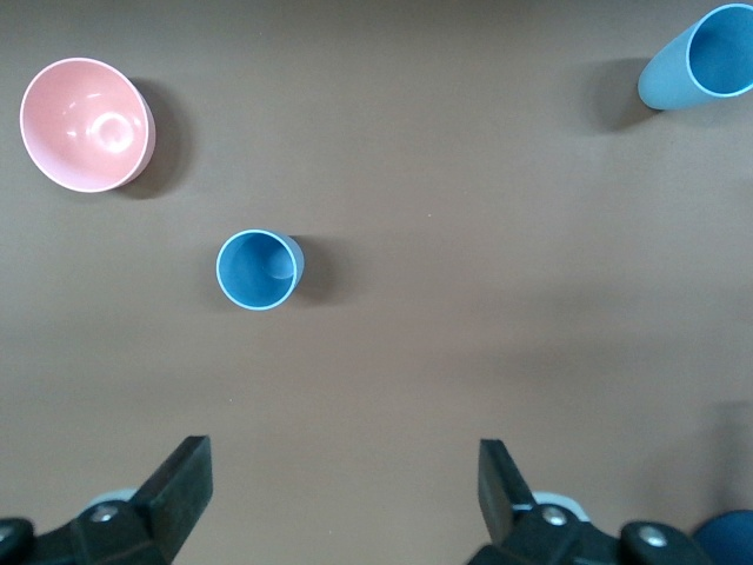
In this image, is the pink bowl at column 87, row 123 narrower than 0.08 meters? Reply YES or NO.
NO

